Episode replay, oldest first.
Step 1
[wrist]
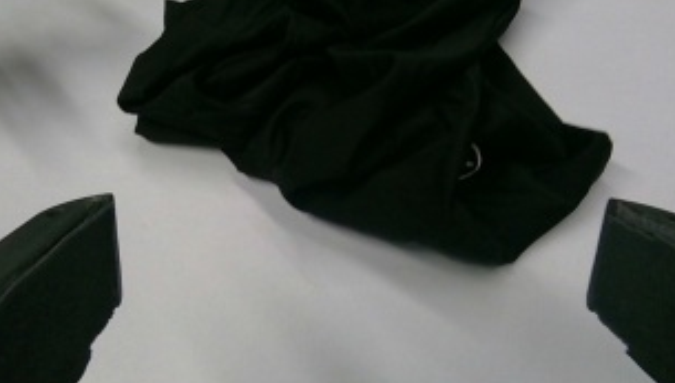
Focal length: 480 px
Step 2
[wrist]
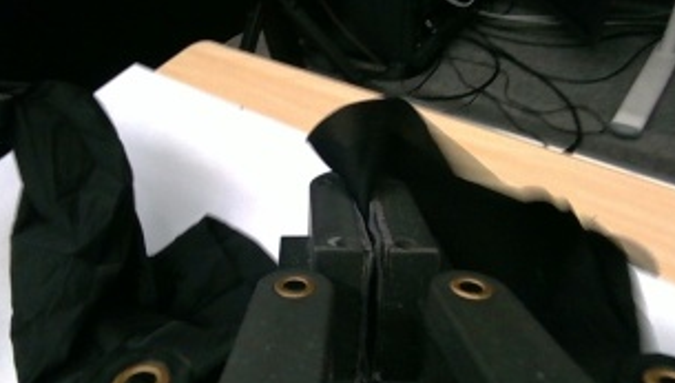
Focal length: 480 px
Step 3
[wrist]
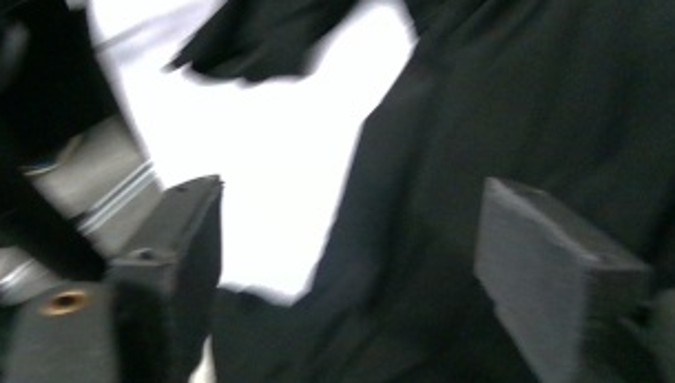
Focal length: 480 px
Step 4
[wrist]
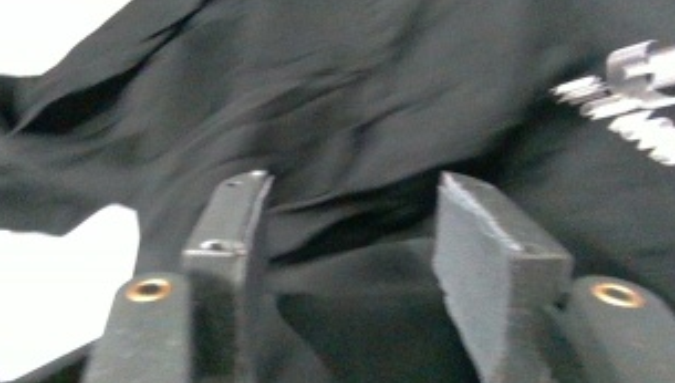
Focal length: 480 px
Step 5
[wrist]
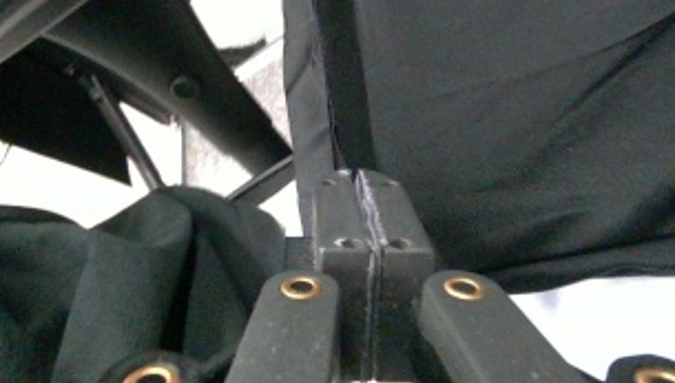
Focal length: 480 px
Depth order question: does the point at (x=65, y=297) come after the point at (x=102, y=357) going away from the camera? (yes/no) yes
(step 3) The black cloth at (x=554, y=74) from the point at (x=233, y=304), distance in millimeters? 161 millimetres
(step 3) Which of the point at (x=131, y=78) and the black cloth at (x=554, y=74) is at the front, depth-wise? The black cloth at (x=554, y=74) sits closer.
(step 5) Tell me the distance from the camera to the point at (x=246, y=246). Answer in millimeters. Its depth is about 300 millimetres.
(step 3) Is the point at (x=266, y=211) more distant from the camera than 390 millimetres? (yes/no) no
